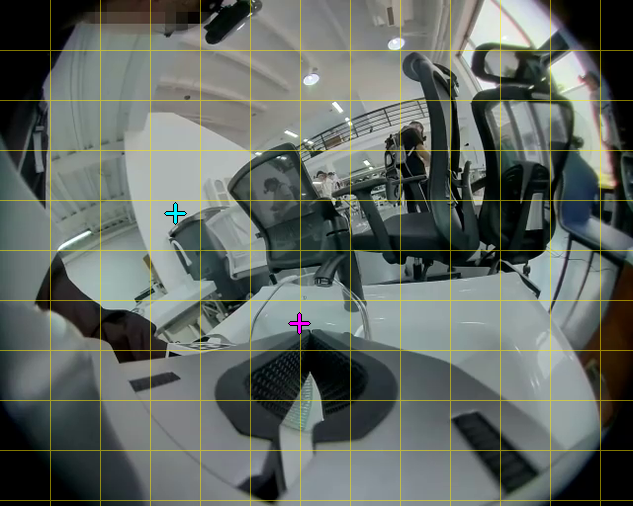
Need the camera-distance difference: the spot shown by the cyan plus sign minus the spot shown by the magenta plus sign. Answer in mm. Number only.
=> 1345
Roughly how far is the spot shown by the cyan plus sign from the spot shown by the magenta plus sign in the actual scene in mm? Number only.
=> 2496
